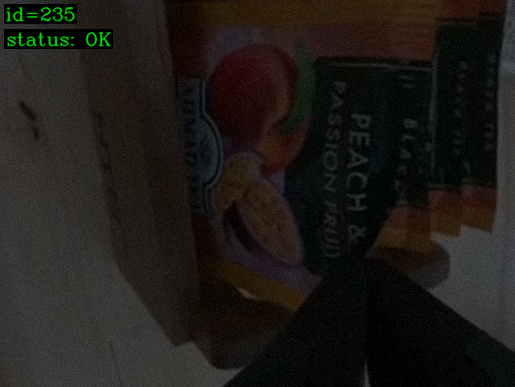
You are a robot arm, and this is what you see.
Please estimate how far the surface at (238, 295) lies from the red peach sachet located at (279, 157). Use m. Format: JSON {"estimate_m": 0.037}
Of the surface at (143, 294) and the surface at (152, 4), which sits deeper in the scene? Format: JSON {"estimate": "surface at (143, 294)"}
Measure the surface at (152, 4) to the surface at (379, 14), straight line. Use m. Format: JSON {"estimate_m": 0.044}
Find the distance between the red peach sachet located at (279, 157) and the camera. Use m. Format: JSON {"estimate_m": 0.119}
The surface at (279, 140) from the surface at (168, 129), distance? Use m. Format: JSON {"estimate_m": 0.023}
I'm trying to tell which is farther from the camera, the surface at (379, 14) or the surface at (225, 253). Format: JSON {"estimate": "surface at (225, 253)"}
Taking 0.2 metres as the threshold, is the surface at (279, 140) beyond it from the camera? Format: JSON {"estimate": false}
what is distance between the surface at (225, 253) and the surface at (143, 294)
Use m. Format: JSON {"estimate_m": 0.031}
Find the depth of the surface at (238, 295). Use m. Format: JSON {"estimate_m": 0.136}
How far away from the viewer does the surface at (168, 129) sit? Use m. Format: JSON {"estimate_m": 0.119}
